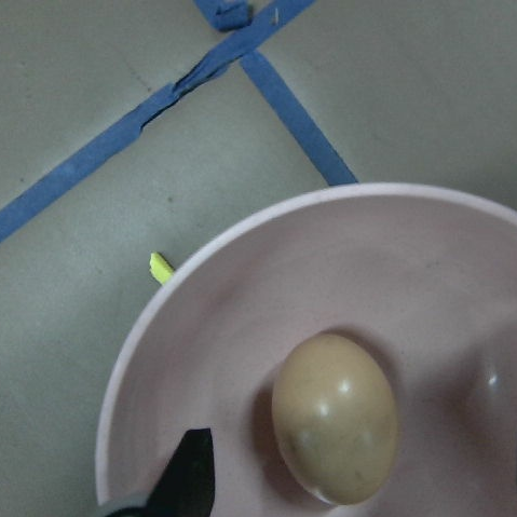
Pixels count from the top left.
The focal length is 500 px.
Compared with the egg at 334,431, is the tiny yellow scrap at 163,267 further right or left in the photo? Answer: left
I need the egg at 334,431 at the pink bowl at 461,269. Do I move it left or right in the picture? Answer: right
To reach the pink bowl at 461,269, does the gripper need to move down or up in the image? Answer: up
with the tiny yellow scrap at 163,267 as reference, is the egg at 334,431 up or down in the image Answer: down
